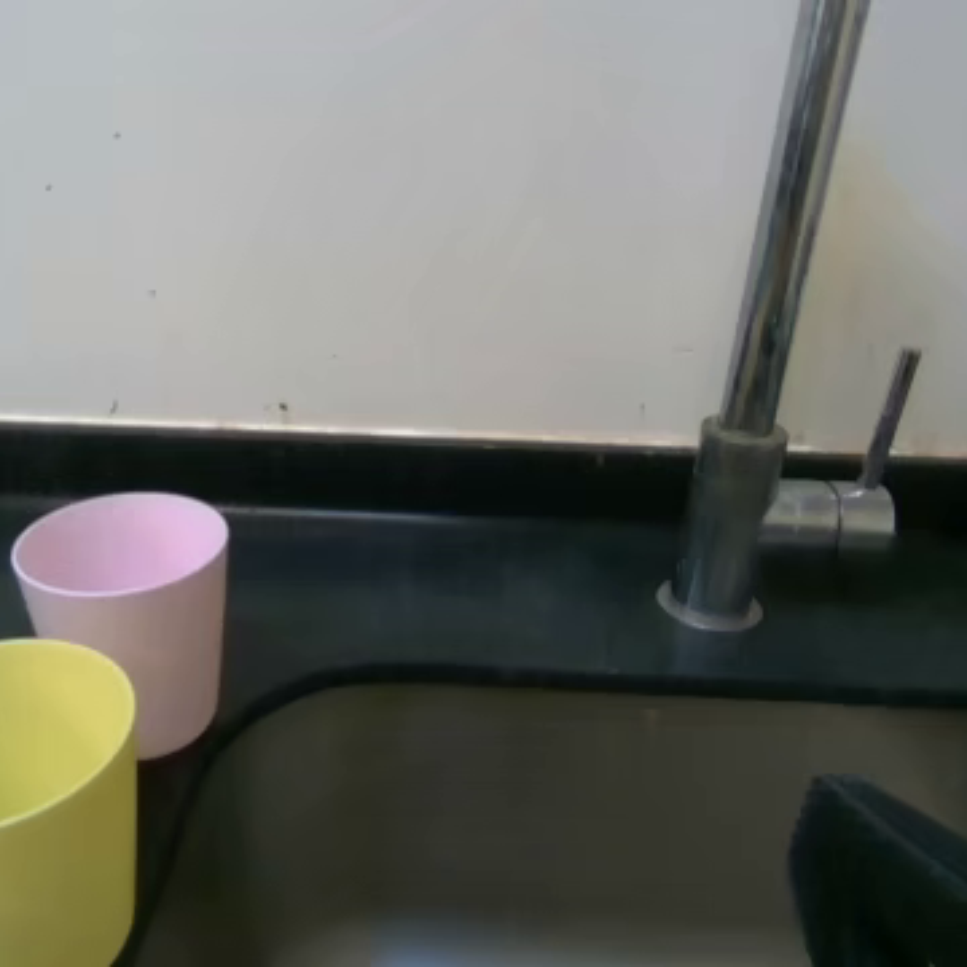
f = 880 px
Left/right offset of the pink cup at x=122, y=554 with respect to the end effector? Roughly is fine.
Approximately 10 centimeters left.
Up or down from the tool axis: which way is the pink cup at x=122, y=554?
You'd move down.
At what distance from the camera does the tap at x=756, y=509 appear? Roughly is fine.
I'd say 40 centimeters.
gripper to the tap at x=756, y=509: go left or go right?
Going by the photo, right.
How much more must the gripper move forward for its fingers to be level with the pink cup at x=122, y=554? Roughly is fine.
23 centimeters from the fingertips.
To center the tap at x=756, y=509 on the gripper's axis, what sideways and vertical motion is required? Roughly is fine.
Shift 17 centimeters right and 12 centimeters down.
